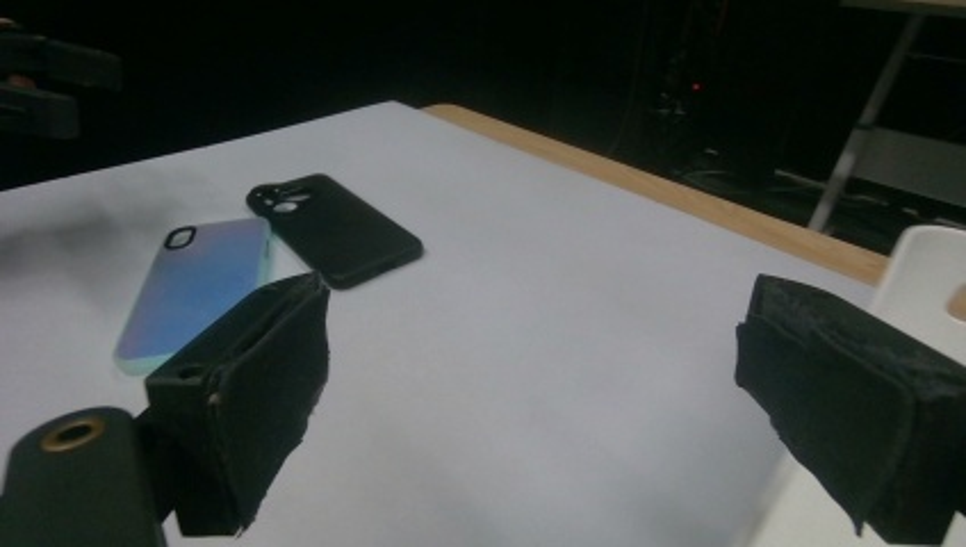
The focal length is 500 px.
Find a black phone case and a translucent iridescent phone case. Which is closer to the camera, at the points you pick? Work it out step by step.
Black phone case: pixel (333, 229), depth ≈ 38.2 cm
Translucent iridescent phone case: pixel (194, 290), depth ≈ 31.5 cm
Comparison: 31.5 < 38.2
Closer to the camera: translucent iridescent phone case
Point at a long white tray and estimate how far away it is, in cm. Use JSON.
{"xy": [928, 267], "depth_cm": 23.4}
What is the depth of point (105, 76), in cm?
34.6
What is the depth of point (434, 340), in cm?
29.9
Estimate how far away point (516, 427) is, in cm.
25.0
